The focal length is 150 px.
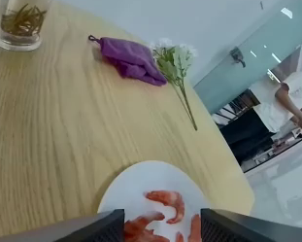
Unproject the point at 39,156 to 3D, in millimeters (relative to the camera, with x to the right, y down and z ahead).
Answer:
(-86, 25, 97)

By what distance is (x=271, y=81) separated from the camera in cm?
266.2

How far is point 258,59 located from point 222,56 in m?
0.46

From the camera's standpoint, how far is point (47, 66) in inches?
6.03

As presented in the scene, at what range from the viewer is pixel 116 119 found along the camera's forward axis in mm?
176

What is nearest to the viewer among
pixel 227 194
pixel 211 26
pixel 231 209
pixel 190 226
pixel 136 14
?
pixel 190 226

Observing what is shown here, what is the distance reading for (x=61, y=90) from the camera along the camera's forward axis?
14.8 cm

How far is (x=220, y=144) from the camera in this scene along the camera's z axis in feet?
1.21

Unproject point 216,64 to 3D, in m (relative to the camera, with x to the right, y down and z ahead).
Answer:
(0.527, -0.477, 1.120)

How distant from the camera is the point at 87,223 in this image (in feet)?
0.21

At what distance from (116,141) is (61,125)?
0.06 metres

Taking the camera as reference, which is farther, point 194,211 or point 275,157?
point 275,157

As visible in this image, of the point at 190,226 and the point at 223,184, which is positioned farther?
the point at 223,184

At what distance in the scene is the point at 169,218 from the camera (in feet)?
0.41

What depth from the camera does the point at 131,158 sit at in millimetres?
153

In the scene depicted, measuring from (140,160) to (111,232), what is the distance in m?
0.09

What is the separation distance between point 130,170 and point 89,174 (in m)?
0.04
